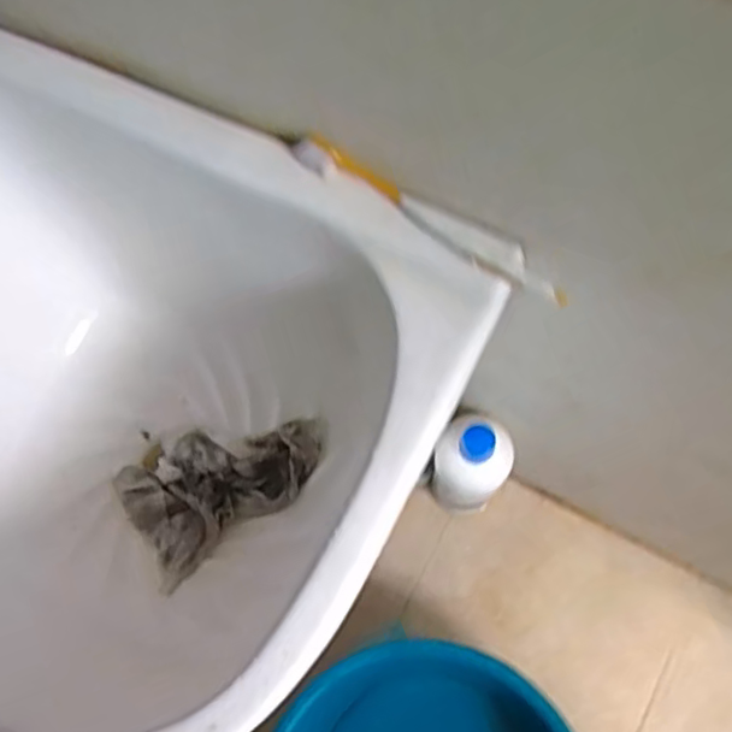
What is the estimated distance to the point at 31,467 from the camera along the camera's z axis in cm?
69.3

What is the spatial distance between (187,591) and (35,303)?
287 mm

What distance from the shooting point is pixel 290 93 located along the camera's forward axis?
405 mm

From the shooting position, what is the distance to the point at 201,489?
27.37 inches

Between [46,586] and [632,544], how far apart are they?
0.67 metres

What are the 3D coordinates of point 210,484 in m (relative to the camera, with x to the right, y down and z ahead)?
(-0.145, 0.110, 0.697)

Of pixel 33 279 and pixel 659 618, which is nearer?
pixel 33 279

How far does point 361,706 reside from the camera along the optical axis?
78.7 cm

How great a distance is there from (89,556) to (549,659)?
21.73 inches

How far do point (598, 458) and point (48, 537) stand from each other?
1.690 feet

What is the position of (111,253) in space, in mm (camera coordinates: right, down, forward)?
(-223, -98, 655)

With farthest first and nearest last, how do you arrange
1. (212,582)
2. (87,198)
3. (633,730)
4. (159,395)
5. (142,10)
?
(633,730)
(159,395)
(212,582)
(87,198)
(142,10)

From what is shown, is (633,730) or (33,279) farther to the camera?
(633,730)

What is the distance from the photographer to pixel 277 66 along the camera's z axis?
0.39 m

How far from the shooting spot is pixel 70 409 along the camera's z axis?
2.334 ft

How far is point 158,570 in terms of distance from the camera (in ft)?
2.22

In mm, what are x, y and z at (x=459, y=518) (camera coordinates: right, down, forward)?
(119, 194, 956)

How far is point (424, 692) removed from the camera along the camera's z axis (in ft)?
2.57

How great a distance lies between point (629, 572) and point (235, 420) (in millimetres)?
519

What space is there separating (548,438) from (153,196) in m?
0.43

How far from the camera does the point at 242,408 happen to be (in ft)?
2.47

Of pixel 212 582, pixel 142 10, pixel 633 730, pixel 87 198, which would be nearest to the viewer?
pixel 142 10

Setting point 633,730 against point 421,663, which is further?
point 633,730
